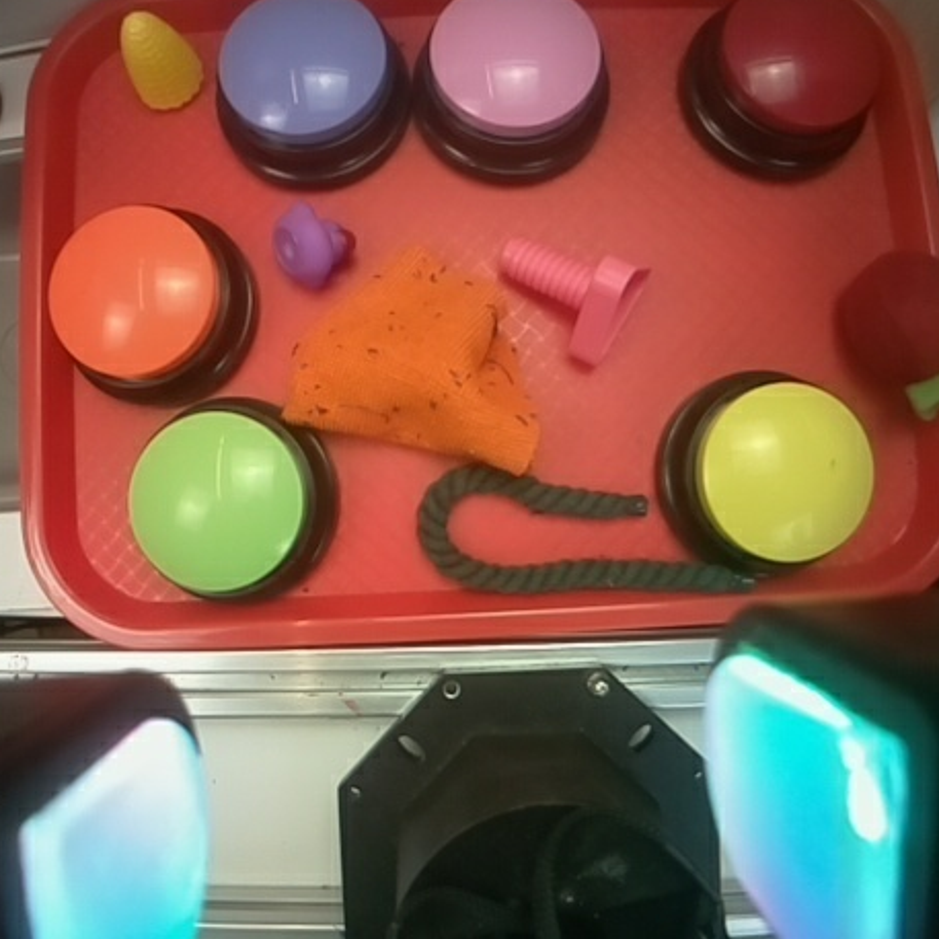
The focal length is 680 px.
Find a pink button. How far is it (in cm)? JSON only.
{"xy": [516, 46], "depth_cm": 27.6}
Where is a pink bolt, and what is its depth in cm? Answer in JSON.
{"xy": [603, 292], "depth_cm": 27.2}
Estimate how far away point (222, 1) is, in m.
0.295
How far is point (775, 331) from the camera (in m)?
0.302
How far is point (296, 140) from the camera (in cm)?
28.1
